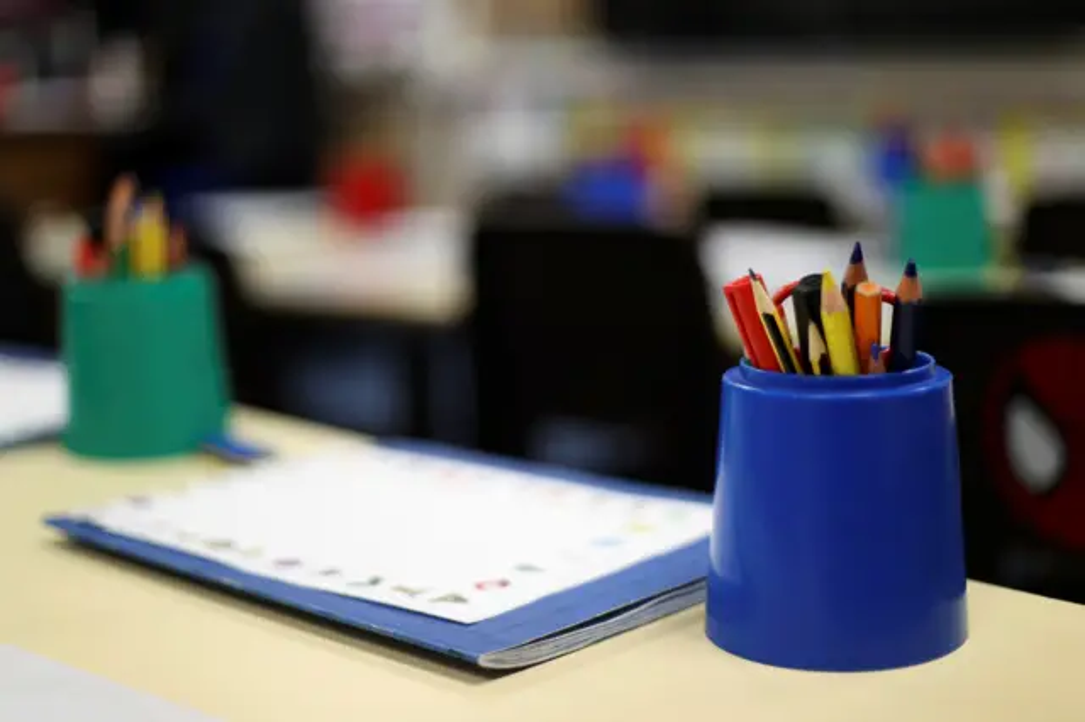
is the colored pencil at (906,321) more distant from the lens than the green pencil cup at (143,365) No
How far away does the red marker at (750,324) sit from the point where this was shot? Use m. Use a full sentence. The distance between the lens and the red marker at (750,324) is 0.903 m.
For this image, determine the depth of the yellow pencil at (838,327). Use m. Use a full sentence. The range from the camera to the yellow pencil at (838,327) is 0.889 m.
Estimate the camera's range to the blue plastic container at (840,521). Use m. Use a full sentence. From where the picture was taken, the blue plastic container at (840,521) is about 0.878 m away.
Can you tell how far the blue folder is from the camera? Use m. Use a full sentence. From the lens, the blue folder is about 0.901 m away.
I'm trying to tell which is farther from the camera, pixel (407,533) or pixel (22,456). Use a full sentence. For pixel (407,533) versus pixel (22,456), the deeper object is pixel (22,456).
What distance is pixel (29,495) from the camera at? Use m. Use a full sentence. Along the camera's viewing axis, pixel (29,495) is 1.149 m out.
